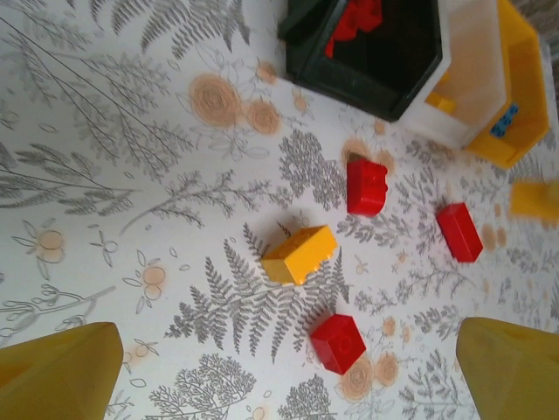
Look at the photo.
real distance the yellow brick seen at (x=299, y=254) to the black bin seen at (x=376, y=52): 23.2 centimeters
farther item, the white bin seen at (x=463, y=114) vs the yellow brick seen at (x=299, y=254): the white bin
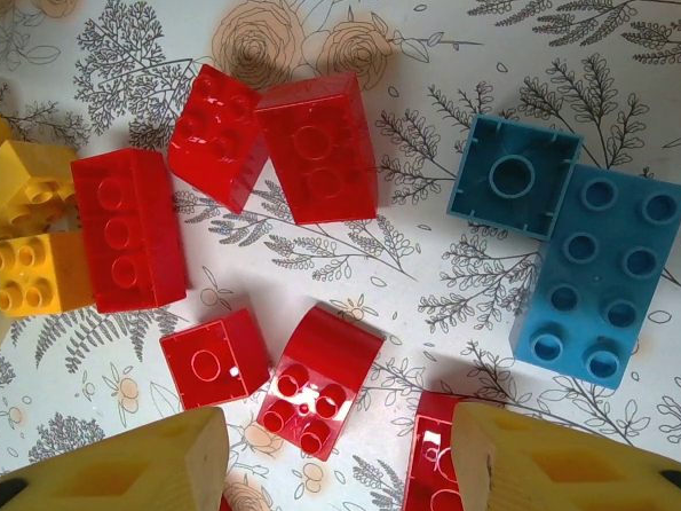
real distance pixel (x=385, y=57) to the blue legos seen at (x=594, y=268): 10.1 centimeters
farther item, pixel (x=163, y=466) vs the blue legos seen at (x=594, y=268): the blue legos seen at (x=594, y=268)
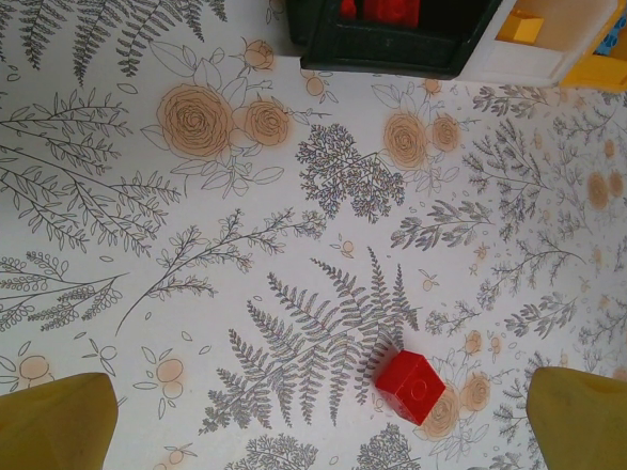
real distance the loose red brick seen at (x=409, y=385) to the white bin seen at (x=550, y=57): 26.5 centimeters
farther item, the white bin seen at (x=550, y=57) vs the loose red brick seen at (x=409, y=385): the white bin
